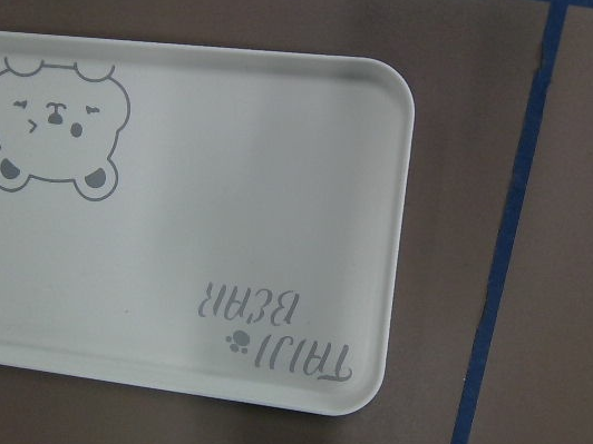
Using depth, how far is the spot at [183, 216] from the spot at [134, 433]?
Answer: 15.5 cm
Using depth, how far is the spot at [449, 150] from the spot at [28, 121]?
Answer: 27.8 cm
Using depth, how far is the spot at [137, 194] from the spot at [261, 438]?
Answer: 18.3 cm
